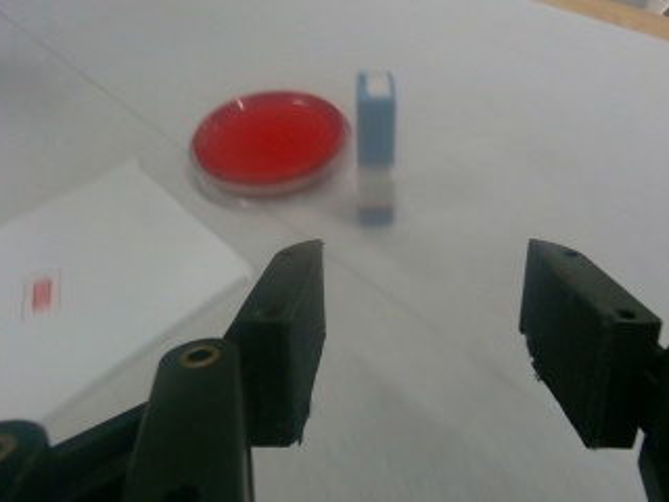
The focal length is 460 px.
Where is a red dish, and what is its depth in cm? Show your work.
Pixel: (268, 141)
Opposite edges: (193, 143), (341, 143)
Size in pixels = 341 - 193 = 148 px
Physical size ≈ 7.4 cm
Distance from the camera = focal length * physical size / size in pixels = 460 * 7.4 / 148 = 23.0 cm
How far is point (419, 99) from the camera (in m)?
0.27
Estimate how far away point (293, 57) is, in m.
0.31
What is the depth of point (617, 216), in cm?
20.8
